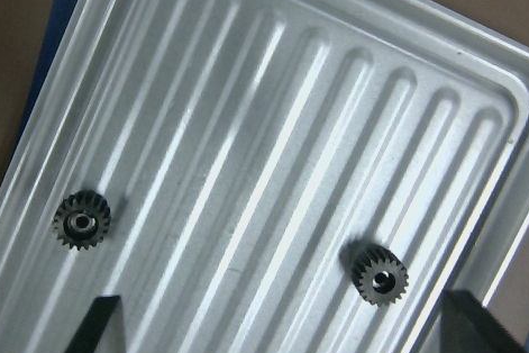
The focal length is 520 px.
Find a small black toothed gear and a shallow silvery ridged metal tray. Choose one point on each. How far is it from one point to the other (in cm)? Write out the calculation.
Small black toothed gear: at (82, 218), depth ≈ 21.3 cm
Shallow silvery ridged metal tray: at (268, 106), depth ≈ 21.8 cm
Difference across the image ≈ 8.9 cm
Depth difference = 21.8 - 21.3 = 0.5 cm
Straight-line distance = √(difference across the image² + depth difference²) = √(8.9² + 0.5²) = 8.9 cm
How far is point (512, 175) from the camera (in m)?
0.23
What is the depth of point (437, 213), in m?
0.23
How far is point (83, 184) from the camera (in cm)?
21.9
